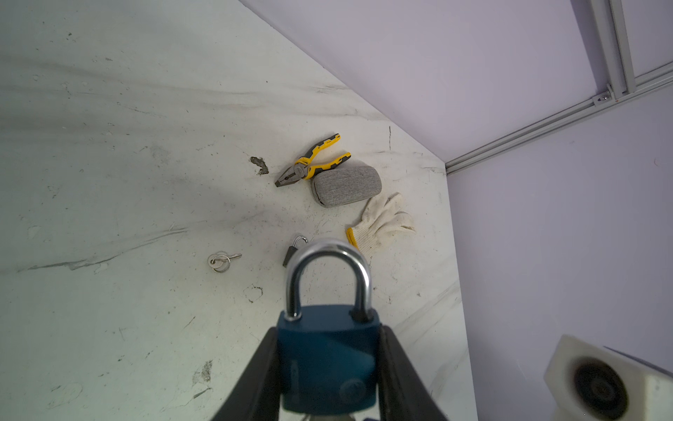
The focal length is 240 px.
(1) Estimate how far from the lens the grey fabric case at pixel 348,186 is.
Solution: 40.7 centimeters.
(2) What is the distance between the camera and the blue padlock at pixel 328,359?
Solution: 8.1 centimeters.
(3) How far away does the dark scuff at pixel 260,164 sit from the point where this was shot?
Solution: 35.5 centimeters.
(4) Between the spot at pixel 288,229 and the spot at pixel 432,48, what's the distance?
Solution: 45.0 centimeters.
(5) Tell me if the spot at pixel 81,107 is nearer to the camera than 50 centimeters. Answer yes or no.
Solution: Yes.
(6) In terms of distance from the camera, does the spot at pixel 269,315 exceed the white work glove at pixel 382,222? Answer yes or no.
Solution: No.
